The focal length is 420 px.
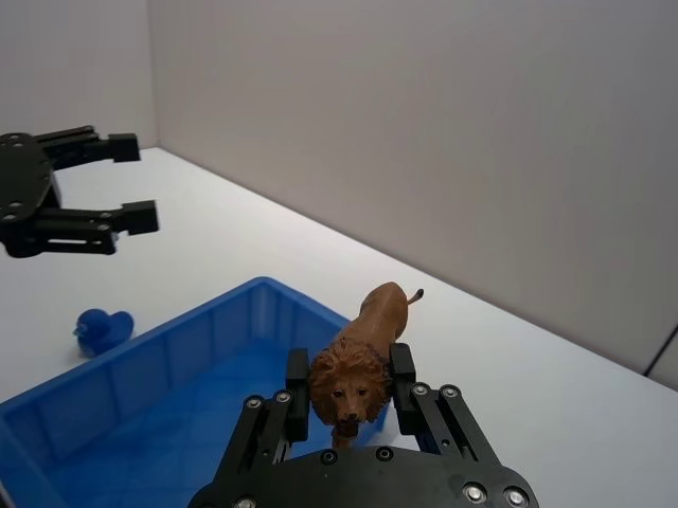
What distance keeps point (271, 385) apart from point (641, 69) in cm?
47.6

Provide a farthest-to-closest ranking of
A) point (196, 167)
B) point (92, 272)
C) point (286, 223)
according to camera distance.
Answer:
point (196, 167) > point (286, 223) > point (92, 272)

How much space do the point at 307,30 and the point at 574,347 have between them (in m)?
0.556

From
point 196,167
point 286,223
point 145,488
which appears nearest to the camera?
point 145,488

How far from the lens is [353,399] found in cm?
15.0

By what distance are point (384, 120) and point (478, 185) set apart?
15.7 cm

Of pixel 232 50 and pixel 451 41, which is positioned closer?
pixel 451 41

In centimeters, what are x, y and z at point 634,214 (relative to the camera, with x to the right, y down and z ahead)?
(31.6, -4.3, 44.4)

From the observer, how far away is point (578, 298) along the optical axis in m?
0.505

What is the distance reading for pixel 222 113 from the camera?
0.749m

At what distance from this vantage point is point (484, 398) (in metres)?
0.412

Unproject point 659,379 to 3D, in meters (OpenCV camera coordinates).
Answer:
(0.373, 0.147, 0.483)

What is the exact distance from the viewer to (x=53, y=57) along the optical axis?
68.7 centimetres

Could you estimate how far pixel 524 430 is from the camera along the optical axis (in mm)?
385

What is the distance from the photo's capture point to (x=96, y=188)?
67.8cm

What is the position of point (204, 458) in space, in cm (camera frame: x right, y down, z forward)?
(-10.2, 15.4, 31.1)

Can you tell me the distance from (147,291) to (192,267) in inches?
2.68

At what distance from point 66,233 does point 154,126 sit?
2.468 ft

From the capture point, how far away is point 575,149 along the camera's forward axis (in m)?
0.455

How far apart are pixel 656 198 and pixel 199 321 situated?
1.538ft

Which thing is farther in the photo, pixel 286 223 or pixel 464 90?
pixel 286 223

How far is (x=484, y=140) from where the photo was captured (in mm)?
505

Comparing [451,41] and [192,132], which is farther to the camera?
[192,132]
